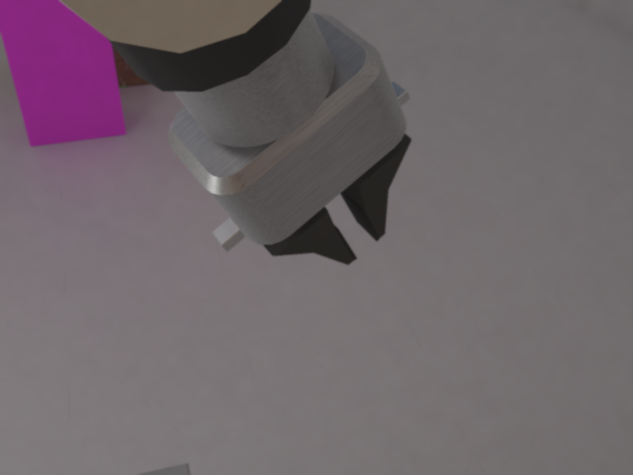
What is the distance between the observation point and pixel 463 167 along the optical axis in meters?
2.09

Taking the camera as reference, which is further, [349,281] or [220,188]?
[349,281]

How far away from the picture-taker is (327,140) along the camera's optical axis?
28.8cm

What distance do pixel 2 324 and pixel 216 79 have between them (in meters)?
1.53

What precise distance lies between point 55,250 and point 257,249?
47.3cm

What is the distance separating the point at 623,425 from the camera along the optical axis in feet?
4.73

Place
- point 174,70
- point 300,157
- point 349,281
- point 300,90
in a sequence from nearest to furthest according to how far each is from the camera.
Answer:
point 174,70 < point 300,90 < point 300,157 < point 349,281

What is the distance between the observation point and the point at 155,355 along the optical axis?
5.097ft

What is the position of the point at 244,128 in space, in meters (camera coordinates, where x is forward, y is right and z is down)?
(0.269, -0.025, -0.038)

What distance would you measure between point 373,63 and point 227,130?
0.199 ft

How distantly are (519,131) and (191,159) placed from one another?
2.07 meters

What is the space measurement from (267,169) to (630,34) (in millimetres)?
2806

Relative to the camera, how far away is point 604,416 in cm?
145.6

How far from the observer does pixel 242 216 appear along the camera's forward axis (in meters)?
0.29

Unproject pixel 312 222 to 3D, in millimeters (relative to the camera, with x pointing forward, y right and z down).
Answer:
(323, -2, -7)

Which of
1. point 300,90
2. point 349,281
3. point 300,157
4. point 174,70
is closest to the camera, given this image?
point 174,70

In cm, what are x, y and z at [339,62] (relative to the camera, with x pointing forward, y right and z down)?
(28.8, 0.9, -6.6)

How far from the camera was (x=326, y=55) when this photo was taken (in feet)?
0.91

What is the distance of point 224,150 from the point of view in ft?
0.94

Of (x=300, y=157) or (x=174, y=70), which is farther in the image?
(x=300, y=157)

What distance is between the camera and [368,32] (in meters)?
2.74

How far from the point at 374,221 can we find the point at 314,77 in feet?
0.38

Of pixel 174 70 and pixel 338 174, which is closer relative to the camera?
pixel 174 70
